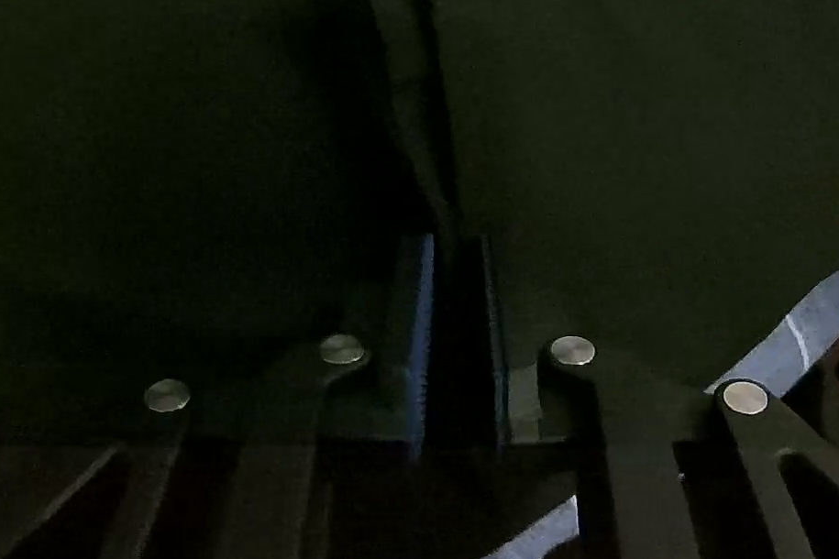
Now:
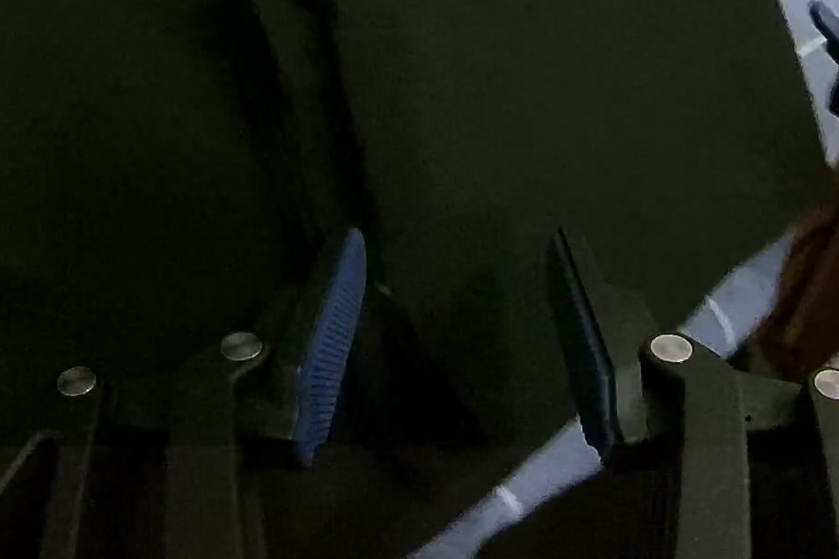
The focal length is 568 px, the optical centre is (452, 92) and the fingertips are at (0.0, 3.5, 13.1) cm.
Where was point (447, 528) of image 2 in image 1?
[516, 536]
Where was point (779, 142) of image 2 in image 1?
out of view
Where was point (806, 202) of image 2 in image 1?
out of view
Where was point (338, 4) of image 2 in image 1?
[437, 4]
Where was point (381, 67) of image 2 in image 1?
[480, 67]
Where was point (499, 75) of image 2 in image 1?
[592, 82]
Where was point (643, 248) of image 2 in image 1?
[727, 261]
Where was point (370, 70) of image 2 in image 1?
[470, 69]
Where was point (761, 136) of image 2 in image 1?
out of view
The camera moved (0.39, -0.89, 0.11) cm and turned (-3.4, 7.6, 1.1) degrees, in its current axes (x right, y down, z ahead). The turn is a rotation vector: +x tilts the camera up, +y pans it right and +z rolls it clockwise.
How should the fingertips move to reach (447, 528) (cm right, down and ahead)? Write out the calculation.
Match in image 1: (516, 536)
Lens distortion: noticeable, but triangulation still works here
Corrected for the turn = (516, 536) rotated by (3.4, -7.6, -1.1) degrees = (447, 481)
Disparity in y = 481 - 528 = -47 px
Pixels from centre = 481 - 92 = 389 px
Depth = (focal length · move down - pixels from centre · move ahead) / disparity = (568 · (-0.89) - 389 · 0.11) / (-47) = (-505.52 - 42.79) / (-47) = -548.31 / (-47) = 11.7 cm
Right of the camera ≈ -0.1 cm
Down from the camera ≈ 11.5 cm
From the fingertips = (right, down, depth) - fingertips = (-0.1, 11.5, 11.7) - (0.0, 3.5, 13.1) = (-0.1, 8.0, -1.4) cm
Between the fingers? no
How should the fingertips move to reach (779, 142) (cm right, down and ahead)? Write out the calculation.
Match in image 1: out of view, so can't triangulate
Depth ≈ 24.9 cm
Right of the camera ≈ 16.4 cm
Down from the camera ≈ 2.5 cm
From the fingertips = (right, down, depth) - fingertips = (16.4, 2.5, 24.9) - (0.0, 3.5, 13.1) = (16.4, -1.0, 11.8) cm
Between the fingers? no
